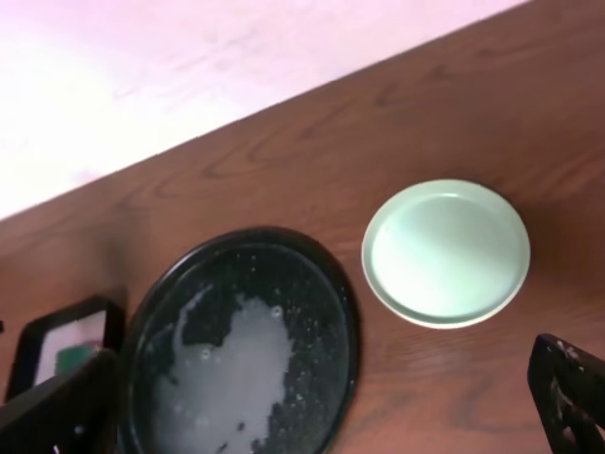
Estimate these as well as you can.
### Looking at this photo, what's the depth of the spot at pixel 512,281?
0.43 meters

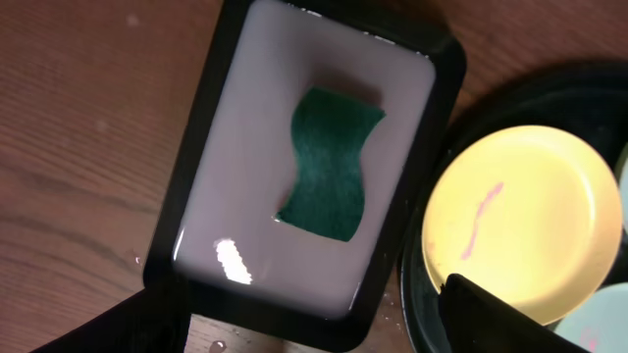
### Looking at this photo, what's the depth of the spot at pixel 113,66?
0.26 meters

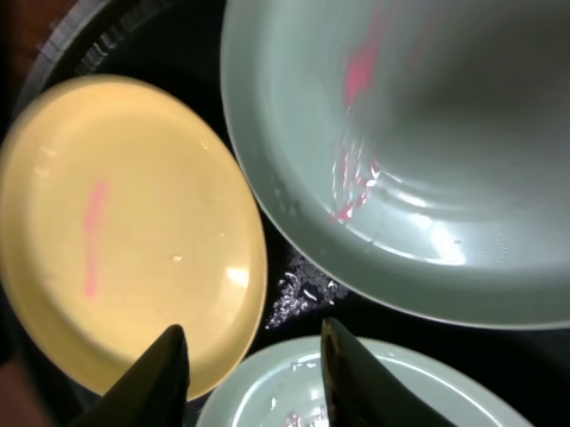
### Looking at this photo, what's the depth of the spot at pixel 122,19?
0.19 meters

